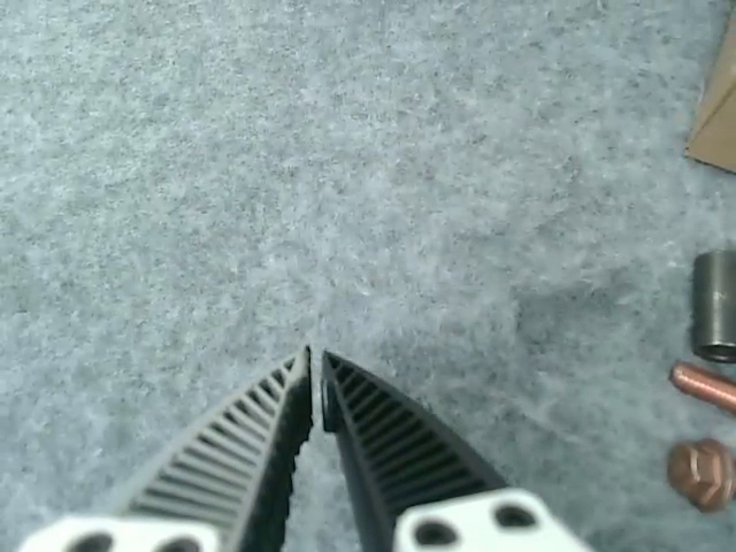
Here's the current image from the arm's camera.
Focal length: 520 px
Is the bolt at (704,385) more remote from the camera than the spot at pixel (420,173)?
no
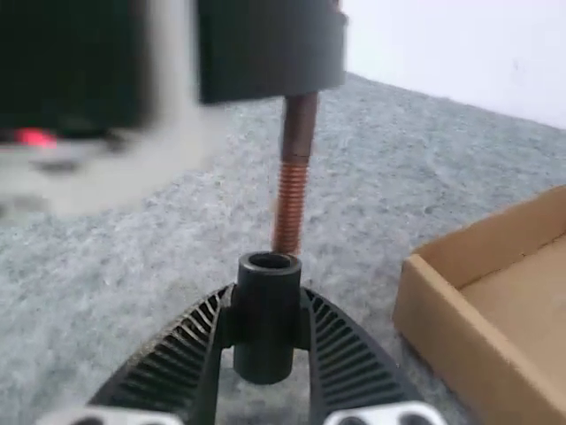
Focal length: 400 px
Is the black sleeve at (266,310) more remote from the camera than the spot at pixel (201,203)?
no
